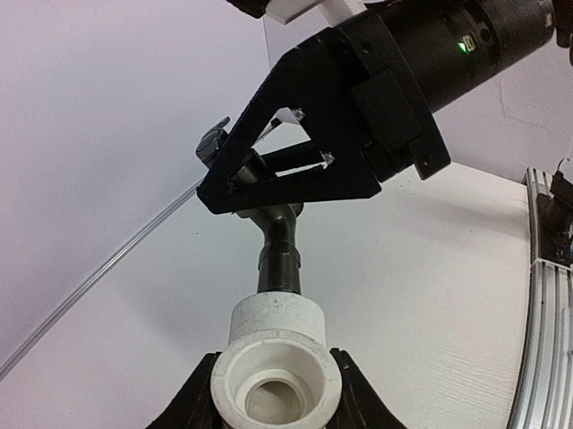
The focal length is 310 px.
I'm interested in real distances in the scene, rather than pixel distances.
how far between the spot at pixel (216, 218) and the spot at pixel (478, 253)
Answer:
Just about 508 mm.
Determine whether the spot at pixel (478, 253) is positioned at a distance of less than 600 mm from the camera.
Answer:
yep
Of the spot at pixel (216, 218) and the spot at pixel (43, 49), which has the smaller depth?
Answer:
The spot at pixel (43, 49), I think.
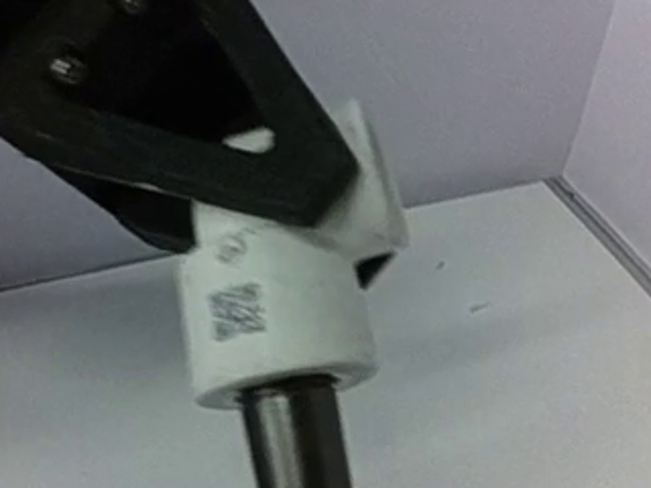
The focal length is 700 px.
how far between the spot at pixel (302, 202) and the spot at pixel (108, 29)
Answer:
Just about 61 mm.
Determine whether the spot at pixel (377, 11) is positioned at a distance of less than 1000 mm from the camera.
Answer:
yep
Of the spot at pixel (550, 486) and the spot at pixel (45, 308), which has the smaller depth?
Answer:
The spot at pixel (550, 486), I think.
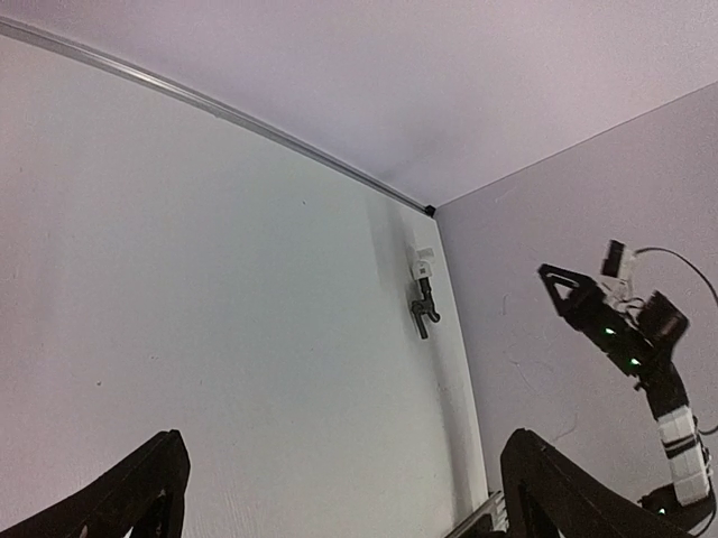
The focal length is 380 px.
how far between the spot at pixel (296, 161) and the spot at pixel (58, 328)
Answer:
Just about 445 mm.
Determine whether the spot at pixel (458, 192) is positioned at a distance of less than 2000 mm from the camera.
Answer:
yep
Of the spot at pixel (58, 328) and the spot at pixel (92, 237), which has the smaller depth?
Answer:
The spot at pixel (58, 328), I think.
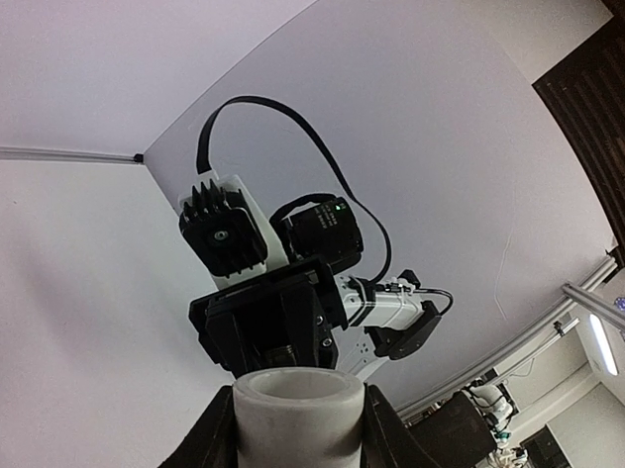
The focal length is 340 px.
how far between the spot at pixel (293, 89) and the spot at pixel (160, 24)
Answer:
Just about 379 mm.
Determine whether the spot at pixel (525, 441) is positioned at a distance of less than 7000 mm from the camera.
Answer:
yep
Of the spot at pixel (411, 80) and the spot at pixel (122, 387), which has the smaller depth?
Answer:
The spot at pixel (122, 387), I think.
